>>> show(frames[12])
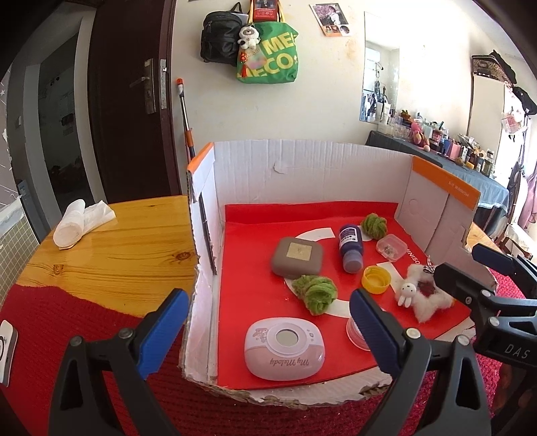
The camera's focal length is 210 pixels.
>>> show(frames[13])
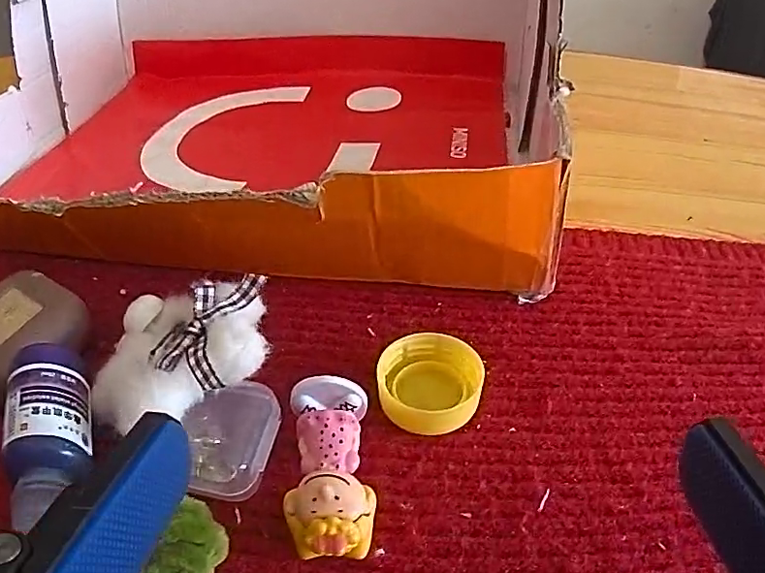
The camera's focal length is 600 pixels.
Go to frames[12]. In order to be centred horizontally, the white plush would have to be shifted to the left.
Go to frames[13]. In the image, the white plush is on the left.
